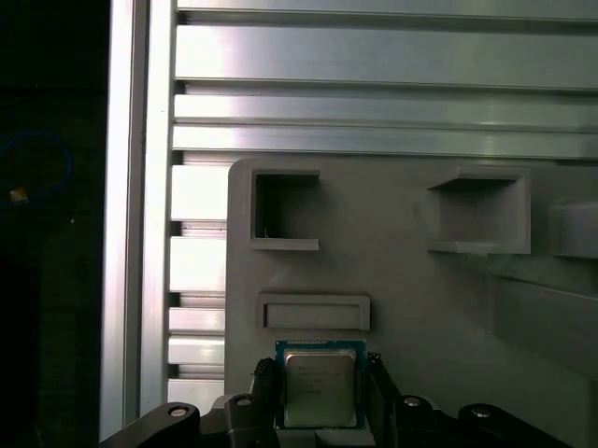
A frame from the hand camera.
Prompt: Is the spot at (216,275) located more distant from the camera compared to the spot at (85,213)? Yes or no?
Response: No.

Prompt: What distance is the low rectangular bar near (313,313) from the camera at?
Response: 0.19 meters or so.

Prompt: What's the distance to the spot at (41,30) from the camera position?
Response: I'd say 1.06 meters.

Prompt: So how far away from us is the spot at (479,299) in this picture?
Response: 0.20 meters, roughly.

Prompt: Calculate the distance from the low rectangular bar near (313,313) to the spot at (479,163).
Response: Roughly 0.13 meters in a straight line.

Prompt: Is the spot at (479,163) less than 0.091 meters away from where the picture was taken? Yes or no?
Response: No.

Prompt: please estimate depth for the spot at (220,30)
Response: Roughly 0.21 meters from the viewpoint.

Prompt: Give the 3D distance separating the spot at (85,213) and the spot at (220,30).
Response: It's about 1.03 meters.

